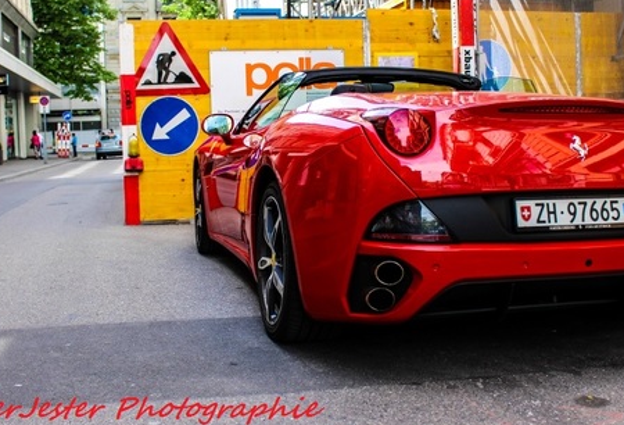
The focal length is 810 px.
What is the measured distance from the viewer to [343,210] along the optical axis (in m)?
3.23

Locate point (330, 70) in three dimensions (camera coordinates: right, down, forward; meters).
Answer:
(0.11, -0.87, 4.91)

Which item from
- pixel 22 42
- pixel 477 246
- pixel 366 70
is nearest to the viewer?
pixel 477 246

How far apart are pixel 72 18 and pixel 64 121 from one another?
1338cm

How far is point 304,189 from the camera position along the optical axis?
348 centimetres

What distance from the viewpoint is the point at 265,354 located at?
380cm

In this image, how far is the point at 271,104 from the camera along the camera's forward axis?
16.8 feet

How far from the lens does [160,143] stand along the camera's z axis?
30.2 feet

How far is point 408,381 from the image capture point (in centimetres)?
338

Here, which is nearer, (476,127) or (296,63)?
(476,127)

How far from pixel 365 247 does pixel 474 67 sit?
717cm

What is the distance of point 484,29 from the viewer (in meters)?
10.3

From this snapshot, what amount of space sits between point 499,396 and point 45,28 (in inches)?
1808

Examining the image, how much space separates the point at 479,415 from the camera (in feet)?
9.72

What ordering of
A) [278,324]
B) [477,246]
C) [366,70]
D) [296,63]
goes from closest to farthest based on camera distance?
[477,246] → [278,324] → [366,70] → [296,63]

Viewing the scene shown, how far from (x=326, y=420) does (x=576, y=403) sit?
3.10 ft

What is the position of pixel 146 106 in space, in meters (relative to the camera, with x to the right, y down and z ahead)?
(-1.87, -1.19, 9.09)

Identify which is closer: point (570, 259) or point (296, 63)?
point (570, 259)

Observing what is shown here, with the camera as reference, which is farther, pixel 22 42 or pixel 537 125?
pixel 22 42

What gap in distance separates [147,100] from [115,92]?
61430 millimetres

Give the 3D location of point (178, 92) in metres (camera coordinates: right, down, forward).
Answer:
(-1.52, -1.36, 9.18)

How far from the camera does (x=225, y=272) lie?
20.2ft

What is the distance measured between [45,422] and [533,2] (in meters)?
9.33
